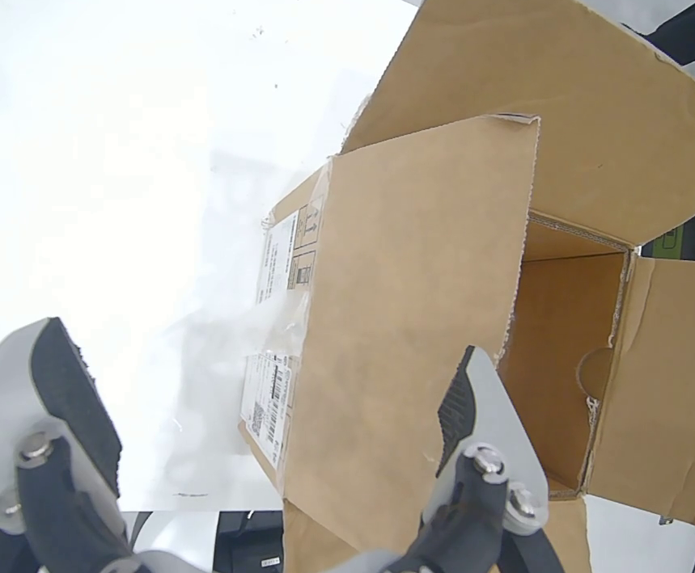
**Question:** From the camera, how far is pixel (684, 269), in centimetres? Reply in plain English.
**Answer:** It's roughly 37.9 cm from the lens.

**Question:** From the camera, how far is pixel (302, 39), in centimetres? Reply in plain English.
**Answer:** It's roughly 42.9 cm from the lens.

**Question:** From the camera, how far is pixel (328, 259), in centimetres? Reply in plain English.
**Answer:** It's roughly 23.2 cm from the lens.

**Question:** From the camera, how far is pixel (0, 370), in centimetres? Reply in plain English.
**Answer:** It's roughly 7.5 cm from the lens.

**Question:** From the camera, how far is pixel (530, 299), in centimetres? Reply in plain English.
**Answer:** It's roughly 47.0 cm from the lens.

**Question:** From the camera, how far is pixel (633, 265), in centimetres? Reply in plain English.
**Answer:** It's roughly 39.3 cm from the lens.

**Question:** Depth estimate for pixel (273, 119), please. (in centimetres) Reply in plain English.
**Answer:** I'd say 41.4 cm.

